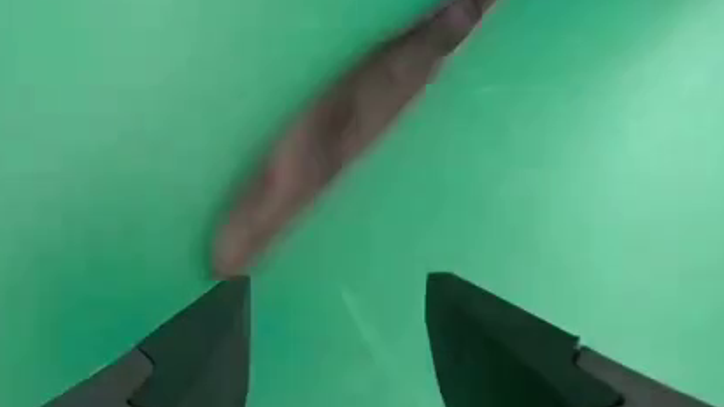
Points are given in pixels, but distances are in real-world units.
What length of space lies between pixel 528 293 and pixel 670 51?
4.10 inches

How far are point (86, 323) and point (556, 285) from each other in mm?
136

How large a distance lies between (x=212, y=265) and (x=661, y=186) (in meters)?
0.15

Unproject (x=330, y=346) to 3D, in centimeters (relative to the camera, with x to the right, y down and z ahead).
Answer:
(-0.9, 3.7, 14.9)

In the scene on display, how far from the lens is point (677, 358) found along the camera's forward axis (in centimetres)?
20.1

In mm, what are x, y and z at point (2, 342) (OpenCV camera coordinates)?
(-79, 31, 116)

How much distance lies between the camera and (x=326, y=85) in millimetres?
155

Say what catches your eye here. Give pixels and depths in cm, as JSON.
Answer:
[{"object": "dark knife blade", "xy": [337, 125], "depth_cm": 15.4}]

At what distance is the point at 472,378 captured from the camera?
0.09 meters

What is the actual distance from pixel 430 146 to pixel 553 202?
0.151ft

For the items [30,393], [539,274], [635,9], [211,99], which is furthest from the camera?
[635,9]

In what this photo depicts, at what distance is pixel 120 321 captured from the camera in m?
0.13

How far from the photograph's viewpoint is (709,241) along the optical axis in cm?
21.2

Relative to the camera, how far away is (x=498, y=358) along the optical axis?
3.12 inches

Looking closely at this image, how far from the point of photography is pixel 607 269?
192mm

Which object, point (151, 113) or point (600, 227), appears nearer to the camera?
point (151, 113)

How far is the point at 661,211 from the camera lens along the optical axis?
0.669 ft
